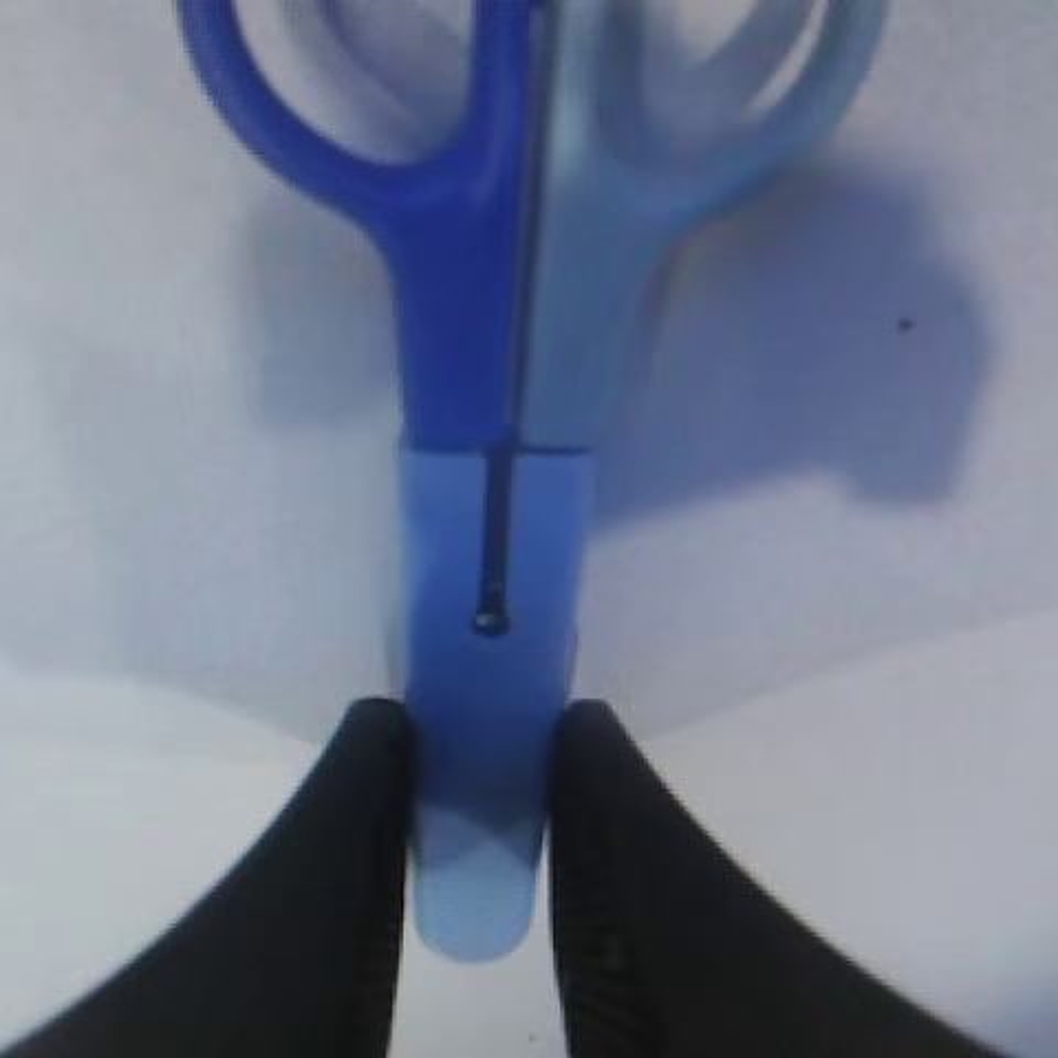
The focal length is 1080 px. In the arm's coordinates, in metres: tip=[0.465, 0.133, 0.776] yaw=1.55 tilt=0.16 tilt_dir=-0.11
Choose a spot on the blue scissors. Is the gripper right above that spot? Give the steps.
Blue scissors: pixel (494, 444)
Where the gripper would land: (481, 778)
Gap right in the image ≈ 0.001 m
Gap up in the image ≈ 0.043 m
Image right, in the arm's axes = (cos(yaw), sin(yaw)) = (cos(1.55), sin(1.55)) = (0.021, 1.000)
Image up, in the arm's axes = (-sin(yaw), cos(yaw)) = (-1.000, 0.021)
Move = gap right · image right + gap up · image up = 0.001 · (0.021, 1.000) + 0.043 · (-1.000, 0.021) = (-0.043, 0.002) m
New position = tip + move = (0.465, 0.133) + (-0.043, 0.002) = (0.422, 0.135) m
Distance to move = √((-0.043)² + 0.002²) = 0.043 m
Lined up (within 0.02 m)? 0.043 ≥ 0.02, so no
